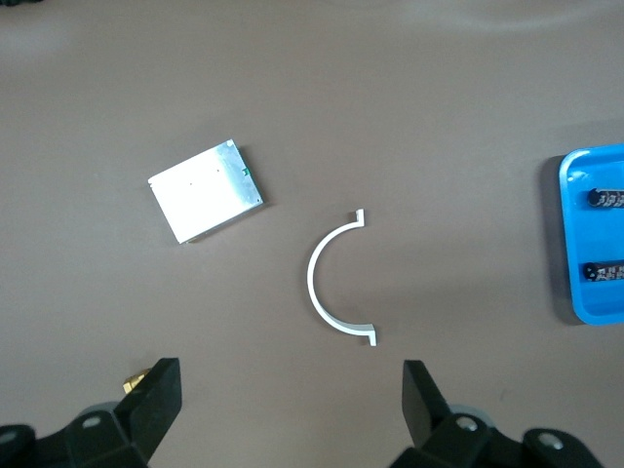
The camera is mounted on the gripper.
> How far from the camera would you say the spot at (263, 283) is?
The depth is 56.5 centimeters.
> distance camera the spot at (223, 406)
Roughly 56.5 centimeters from the viewpoint.
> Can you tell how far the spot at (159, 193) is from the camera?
Somewhere near 51.6 centimeters.
